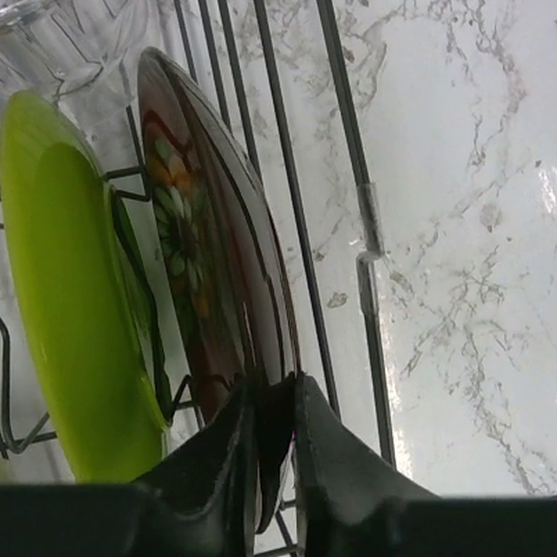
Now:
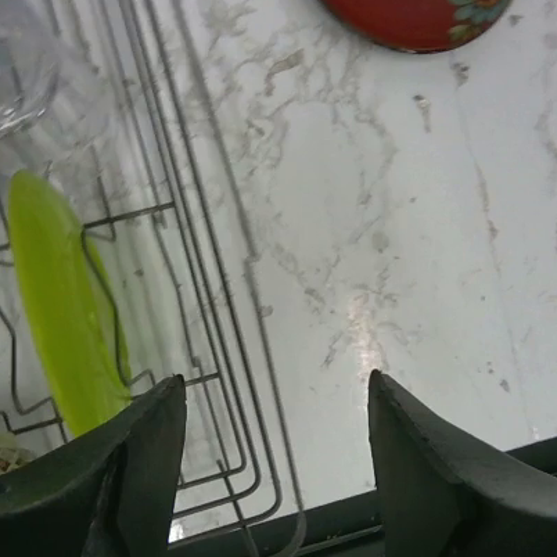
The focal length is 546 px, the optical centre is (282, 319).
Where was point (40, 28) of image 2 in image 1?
out of view
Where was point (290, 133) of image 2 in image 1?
[388, 61]
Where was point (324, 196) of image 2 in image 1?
[426, 151]
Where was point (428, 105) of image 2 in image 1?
out of view
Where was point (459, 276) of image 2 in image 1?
out of view
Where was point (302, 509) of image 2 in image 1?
hidden
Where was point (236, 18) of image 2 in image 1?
out of view
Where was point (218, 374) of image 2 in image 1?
hidden
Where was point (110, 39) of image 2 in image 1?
out of view
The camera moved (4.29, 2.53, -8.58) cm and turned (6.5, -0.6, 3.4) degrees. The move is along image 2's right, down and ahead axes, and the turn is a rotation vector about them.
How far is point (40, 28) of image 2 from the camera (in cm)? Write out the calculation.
Match in image 1: out of view, so can't triangulate
Depth ≈ 24.2 cm
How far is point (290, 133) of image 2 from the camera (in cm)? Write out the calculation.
Match in image 1: (388, 61)
Lens distortion: small
Corrected for the turn = (388, 61) rotated by (-6.5, 0.6, -3.4) degrees = (376, 127)
Shift in x = 376 - 290 = 86 px
Pixels from centre = 376 - 282 = 94 px
Depth = (focal length * move right - pixels from centre * move ahead) / shift = (546 * 4.29 - 94 * (-8.58)) / 86 = (2342.34 - (-806.52)) / 86 = 3148.86 / 86 = 36.6 cm
